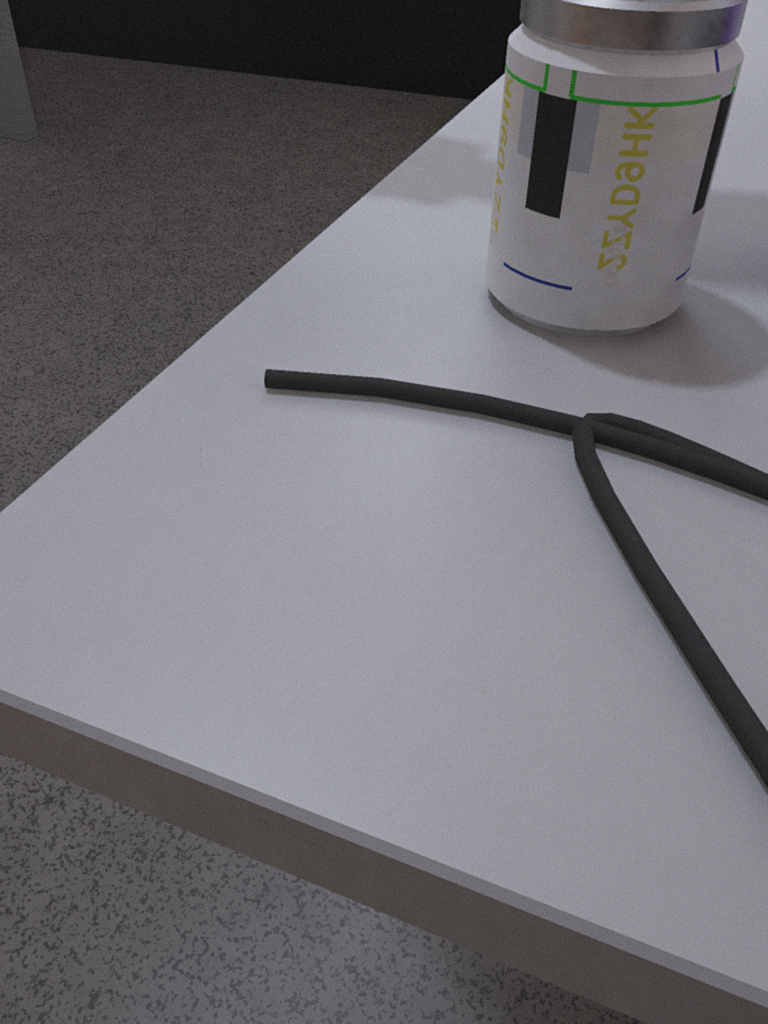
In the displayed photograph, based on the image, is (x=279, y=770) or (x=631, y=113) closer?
(x=279, y=770)

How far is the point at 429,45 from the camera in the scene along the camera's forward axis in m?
3.018

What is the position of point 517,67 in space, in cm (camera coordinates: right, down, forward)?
(4.6, -15.3, 30.7)

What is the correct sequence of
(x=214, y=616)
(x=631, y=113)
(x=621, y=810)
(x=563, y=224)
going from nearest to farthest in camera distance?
(x=621, y=810), (x=214, y=616), (x=631, y=113), (x=563, y=224)

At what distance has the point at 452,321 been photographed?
0.358m

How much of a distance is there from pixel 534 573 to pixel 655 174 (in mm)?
152

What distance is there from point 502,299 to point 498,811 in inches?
8.79

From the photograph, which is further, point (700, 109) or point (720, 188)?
point (720, 188)

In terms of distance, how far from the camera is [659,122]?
0.293 metres

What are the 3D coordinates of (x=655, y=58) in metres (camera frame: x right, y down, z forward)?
(0.086, -0.144, 0.284)

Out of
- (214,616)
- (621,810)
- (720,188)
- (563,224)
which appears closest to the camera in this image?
(621,810)

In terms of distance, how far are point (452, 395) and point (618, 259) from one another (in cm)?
8.2

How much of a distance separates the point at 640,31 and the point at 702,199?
69 millimetres

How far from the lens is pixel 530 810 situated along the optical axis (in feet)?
0.634

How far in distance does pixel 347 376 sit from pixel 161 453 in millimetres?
70

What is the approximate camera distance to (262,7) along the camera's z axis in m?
3.120

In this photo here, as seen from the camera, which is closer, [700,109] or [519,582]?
[519,582]

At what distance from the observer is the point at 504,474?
0.928 ft

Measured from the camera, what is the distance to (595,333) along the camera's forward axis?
34.7cm

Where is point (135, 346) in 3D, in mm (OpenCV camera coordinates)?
(-498, -332, 1789)

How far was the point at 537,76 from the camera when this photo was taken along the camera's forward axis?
0.981ft

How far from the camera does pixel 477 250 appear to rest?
409 mm

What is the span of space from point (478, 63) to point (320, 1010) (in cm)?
295.0
